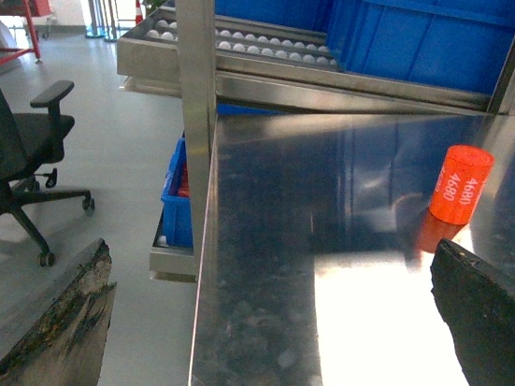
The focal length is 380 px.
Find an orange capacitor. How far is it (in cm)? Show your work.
Position in the image: (468, 164)
Endpoints: (445, 222), (474, 147)
Apparent size = sqrt((474 - 445)**2 + (222 - 147)**2) = 80 px
Real size ~ 9.4 cm
Depth = focal length * real size / apparent size = 380 * 9.4 / 80 = 44.6 cm
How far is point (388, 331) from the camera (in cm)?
32.0
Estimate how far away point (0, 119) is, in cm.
124.2
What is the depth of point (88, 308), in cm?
8.5
